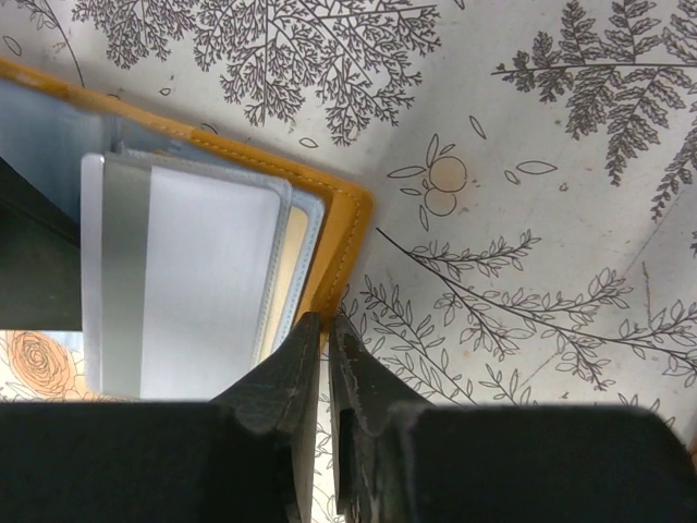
**What margin of depth does the spot at (357, 198) have over the spot at (652, 90)?
A. 27 mm B. 43 mm**
A

**Would the spot at (202, 340) be more than 90 mm from the camera in this shot?
A. No B. Yes**
B

**How much distance separates the camera from the spot at (433, 210)?
A. 289 mm B. 133 mm**
B

**What distance separates the spot at (438, 276) from the camera?
A. 680 mm B. 235 mm C. 399 mm D. 138 mm**
D

**Compute the depth of the spot at (49, 329) in camera coordinates.
A. 153 mm B. 319 mm**
A

